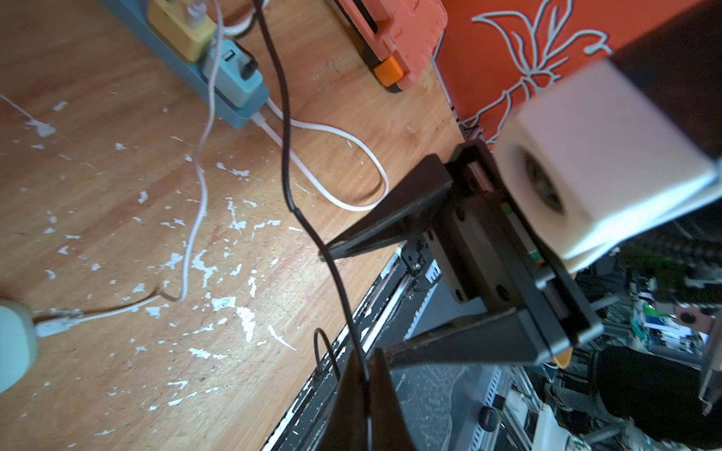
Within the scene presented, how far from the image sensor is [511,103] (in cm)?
57.3

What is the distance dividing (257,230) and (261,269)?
0.04m

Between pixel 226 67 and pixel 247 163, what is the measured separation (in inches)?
3.98

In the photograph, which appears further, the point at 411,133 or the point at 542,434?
the point at 542,434

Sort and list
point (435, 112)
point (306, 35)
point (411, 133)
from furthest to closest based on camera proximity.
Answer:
point (435, 112) → point (411, 133) → point (306, 35)

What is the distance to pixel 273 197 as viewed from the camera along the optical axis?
31.2 cm

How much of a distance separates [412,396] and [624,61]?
0.52 m

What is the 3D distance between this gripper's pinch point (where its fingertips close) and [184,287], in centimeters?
23.8

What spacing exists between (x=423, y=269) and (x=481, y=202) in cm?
36.8

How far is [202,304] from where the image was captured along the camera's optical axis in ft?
0.86

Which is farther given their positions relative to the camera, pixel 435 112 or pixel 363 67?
pixel 435 112

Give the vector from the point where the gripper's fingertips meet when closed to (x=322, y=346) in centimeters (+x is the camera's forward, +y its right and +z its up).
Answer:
(24.9, -5.9, -11.3)

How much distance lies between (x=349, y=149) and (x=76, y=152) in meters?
0.28

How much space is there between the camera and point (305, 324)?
331mm

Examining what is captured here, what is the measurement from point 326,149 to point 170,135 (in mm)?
179

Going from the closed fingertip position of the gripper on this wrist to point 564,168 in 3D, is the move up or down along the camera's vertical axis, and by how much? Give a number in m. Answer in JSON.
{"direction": "up", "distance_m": 0.061}

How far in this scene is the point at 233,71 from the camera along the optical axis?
217 millimetres

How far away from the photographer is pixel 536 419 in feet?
2.51

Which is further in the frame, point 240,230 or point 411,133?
point 411,133

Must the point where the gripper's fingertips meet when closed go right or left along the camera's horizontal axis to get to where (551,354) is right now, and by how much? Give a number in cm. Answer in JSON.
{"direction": "right", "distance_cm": 8.4}

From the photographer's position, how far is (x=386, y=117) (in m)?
0.44

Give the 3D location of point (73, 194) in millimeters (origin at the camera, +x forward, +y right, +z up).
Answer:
(207, -240, 18)

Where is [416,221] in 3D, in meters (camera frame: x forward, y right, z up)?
(0.163, 0.033, -0.002)

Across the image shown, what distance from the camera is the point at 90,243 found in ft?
0.70

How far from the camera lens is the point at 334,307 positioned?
1.179ft

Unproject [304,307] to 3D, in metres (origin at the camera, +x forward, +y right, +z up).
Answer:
(0.330, -0.079, -0.109)

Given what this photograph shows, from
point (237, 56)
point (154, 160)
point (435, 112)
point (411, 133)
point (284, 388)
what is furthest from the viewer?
point (435, 112)
